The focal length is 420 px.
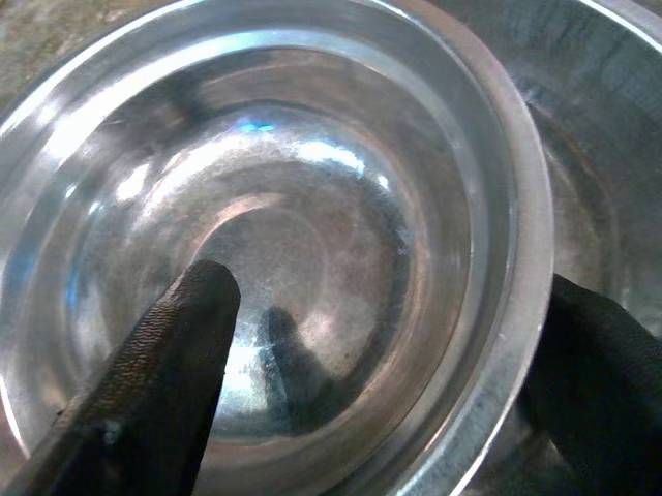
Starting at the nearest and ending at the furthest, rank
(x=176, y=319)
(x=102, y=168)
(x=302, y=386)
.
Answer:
(x=176, y=319) → (x=302, y=386) → (x=102, y=168)

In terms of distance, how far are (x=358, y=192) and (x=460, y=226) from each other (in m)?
0.04

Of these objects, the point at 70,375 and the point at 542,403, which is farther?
the point at 70,375

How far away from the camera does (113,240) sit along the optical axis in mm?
139

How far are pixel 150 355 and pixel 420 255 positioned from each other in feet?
0.23

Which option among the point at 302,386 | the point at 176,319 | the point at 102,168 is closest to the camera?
the point at 176,319

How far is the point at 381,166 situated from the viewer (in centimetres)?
12.5

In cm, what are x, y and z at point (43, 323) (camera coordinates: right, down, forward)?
(-8.3, 2.3, 12.1)

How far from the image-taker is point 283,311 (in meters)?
0.12

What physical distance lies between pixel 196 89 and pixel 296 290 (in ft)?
0.24

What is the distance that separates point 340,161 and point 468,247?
56 millimetres

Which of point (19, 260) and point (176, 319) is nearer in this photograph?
point (176, 319)

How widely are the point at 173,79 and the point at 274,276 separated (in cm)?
7.1

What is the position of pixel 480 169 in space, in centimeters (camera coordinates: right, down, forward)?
(3.1, -1.6, 8.9)

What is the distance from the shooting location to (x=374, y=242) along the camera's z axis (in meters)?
0.12

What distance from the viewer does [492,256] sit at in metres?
0.08

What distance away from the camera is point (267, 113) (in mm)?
139

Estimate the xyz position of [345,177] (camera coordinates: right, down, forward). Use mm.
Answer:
(5, -21, 133)

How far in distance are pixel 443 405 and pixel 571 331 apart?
0.03 metres

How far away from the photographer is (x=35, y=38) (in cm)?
21.1

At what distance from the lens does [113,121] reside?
0.441ft

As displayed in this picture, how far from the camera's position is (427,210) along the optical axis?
0.11 m
